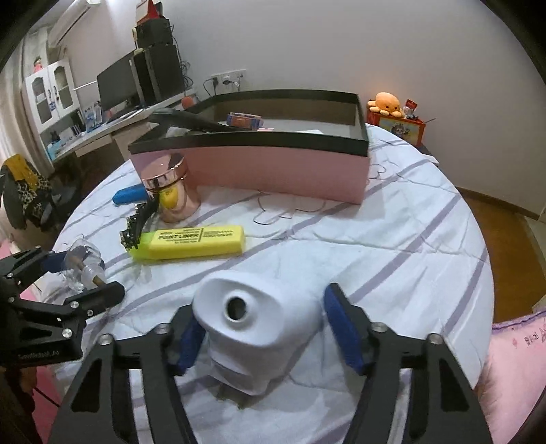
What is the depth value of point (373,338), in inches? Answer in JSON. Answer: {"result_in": 2.6}
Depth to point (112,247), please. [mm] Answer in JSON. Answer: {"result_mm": 162}
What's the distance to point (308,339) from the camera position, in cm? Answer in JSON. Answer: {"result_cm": 9.6}
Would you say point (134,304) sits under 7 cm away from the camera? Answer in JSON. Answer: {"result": false}
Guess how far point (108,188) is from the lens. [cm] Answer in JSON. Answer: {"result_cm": 25.1}
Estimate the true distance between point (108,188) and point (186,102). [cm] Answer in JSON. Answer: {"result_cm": 94.8}
